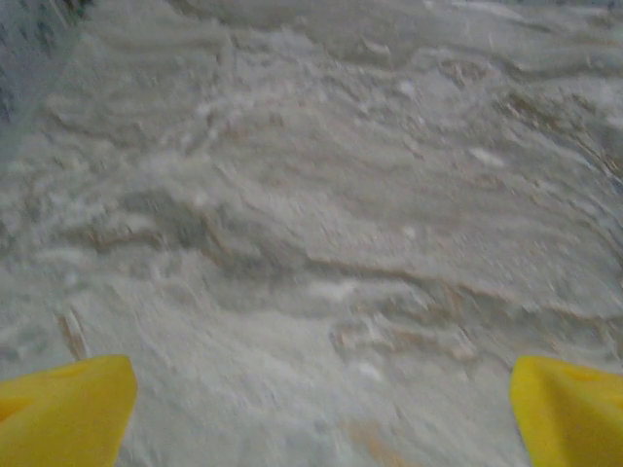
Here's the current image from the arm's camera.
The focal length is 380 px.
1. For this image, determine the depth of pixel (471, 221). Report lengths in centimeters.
31.8 cm
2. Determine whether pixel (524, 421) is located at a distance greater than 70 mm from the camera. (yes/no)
yes
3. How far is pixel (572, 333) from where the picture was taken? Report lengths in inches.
10.8 in
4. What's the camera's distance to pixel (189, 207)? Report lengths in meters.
0.319 m
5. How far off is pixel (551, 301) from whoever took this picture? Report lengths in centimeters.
28.6 cm
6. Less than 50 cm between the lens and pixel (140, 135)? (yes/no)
yes
